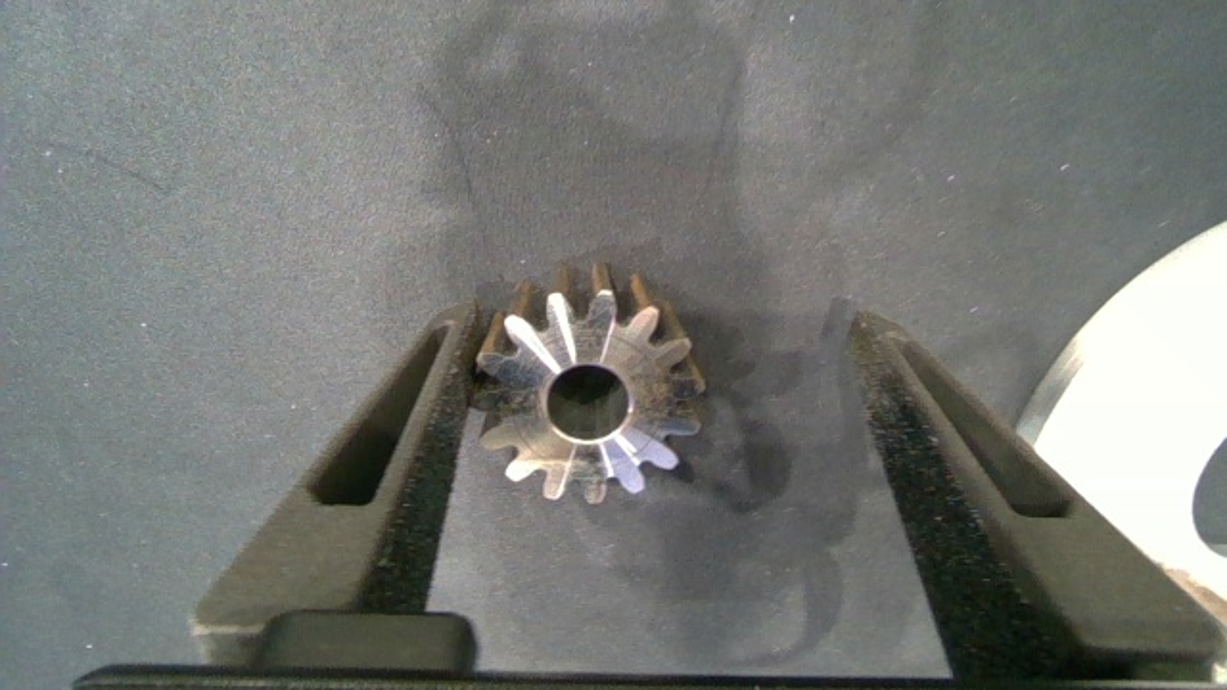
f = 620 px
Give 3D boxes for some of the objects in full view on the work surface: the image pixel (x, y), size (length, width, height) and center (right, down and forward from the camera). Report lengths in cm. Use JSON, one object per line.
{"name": "metal gear", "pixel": [587, 401], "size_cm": [3.9, 3.8, 3.3], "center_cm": [-0.5, 0.3, 12.0]}

